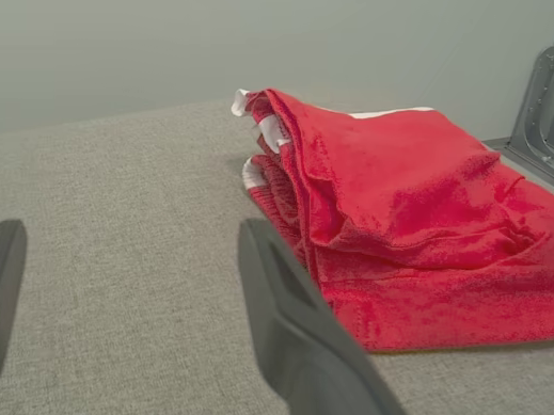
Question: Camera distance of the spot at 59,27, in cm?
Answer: ~64 cm

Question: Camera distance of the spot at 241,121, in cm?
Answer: ~43 cm

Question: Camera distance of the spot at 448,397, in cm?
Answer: ~23 cm

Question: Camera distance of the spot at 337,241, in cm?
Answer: ~23 cm

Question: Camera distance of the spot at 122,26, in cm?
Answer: ~68 cm

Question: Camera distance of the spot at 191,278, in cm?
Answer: ~26 cm

